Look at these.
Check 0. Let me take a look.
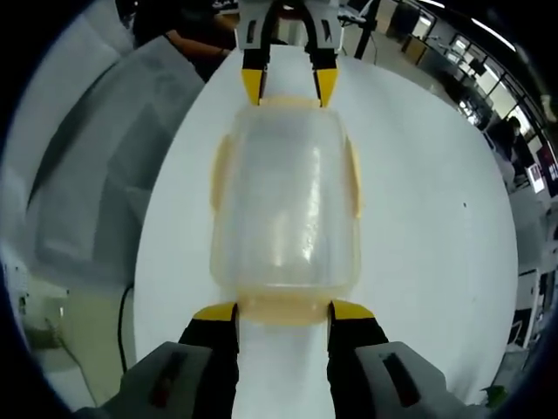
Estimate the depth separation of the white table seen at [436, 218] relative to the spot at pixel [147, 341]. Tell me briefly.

Something like 8.2 centimeters.

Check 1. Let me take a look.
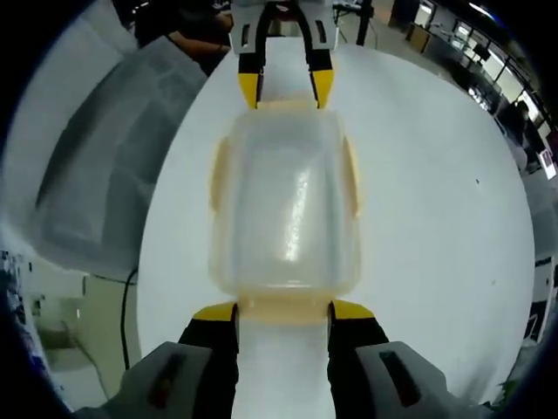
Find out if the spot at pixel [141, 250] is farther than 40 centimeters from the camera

no

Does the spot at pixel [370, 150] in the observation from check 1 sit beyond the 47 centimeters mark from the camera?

no

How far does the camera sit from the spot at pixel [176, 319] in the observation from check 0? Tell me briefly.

Around 17.2 centimeters.

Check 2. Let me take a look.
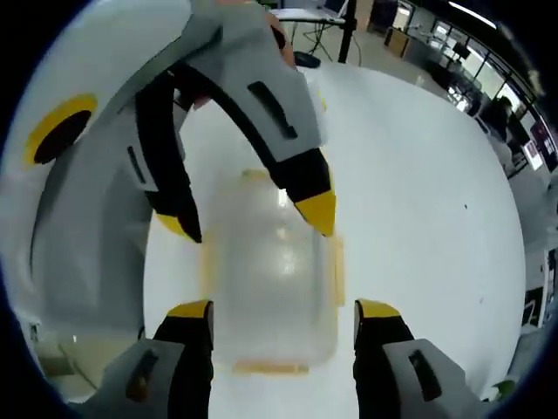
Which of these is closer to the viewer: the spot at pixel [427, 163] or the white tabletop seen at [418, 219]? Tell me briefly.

It's the white tabletop seen at [418, 219].

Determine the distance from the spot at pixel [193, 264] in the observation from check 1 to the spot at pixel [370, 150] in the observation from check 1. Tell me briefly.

I get 27.4 centimeters.

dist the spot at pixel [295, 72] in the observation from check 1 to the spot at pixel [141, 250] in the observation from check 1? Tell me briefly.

They're about 41.9 centimeters apart.

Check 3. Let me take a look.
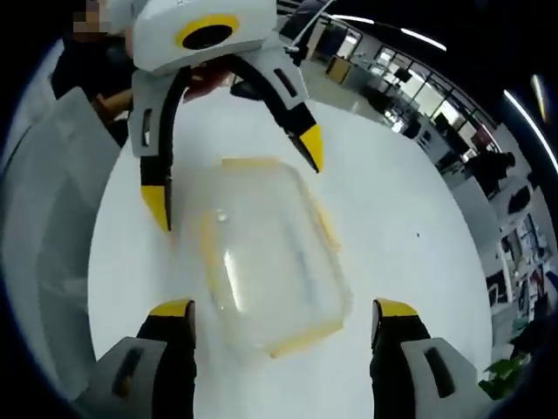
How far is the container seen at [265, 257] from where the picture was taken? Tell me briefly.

Maybe 21.4 centimeters.

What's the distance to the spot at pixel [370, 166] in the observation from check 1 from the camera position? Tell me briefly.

Estimated at 22.2 centimeters.

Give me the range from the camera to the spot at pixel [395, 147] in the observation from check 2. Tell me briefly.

Close to 28.4 centimeters.

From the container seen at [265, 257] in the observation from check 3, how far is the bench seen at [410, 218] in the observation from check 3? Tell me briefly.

About 35.1 centimeters.

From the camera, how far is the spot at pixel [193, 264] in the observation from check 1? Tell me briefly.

19.3 centimeters.

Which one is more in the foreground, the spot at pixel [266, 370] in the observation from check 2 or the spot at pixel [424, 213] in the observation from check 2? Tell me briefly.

That's the spot at pixel [266, 370] in the observation from check 2.

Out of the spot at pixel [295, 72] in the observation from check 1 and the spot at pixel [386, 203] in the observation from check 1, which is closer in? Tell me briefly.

The spot at pixel [386, 203] in the observation from check 1 is nearer.

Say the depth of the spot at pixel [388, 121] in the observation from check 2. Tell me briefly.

It's about 31.1 centimeters away.

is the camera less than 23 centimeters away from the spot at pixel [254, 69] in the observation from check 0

yes

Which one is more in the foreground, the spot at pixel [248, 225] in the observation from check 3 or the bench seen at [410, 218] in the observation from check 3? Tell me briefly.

The spot at pixel [248, 225] in the observation from check 3 is closer to the camera.

